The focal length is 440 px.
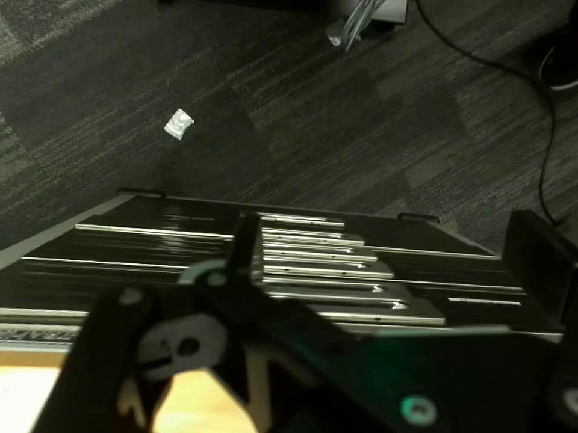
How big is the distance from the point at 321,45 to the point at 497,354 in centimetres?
121.6

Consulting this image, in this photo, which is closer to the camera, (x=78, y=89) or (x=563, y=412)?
(x=563, y=412)

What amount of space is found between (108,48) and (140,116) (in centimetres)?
18.3

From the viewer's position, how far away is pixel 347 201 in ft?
4.159

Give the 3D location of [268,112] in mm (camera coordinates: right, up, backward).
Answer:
(-55, 285, -1213)

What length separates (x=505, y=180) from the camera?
50.55 inches

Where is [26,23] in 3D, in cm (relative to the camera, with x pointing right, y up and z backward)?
(-64.2, 47.6, -114.2)

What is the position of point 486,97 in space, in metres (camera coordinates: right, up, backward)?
(0.572, 0.344, -1.243)

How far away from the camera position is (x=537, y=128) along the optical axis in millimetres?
1263

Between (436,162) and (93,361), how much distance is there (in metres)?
1.283

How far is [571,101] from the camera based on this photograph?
125.8 centimetres

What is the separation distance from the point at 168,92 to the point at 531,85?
1021 mm

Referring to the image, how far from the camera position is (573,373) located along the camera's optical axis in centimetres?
7.2

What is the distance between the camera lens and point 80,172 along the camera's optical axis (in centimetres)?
120.2

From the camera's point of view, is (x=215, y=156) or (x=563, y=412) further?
(x=215, y=156)

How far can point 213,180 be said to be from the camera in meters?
1.230

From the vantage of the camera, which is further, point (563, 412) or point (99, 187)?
point (99, 187)

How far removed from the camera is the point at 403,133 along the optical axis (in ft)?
4.092

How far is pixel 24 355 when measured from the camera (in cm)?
31.9

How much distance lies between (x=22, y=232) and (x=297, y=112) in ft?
2.599

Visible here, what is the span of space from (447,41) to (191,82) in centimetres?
71.4
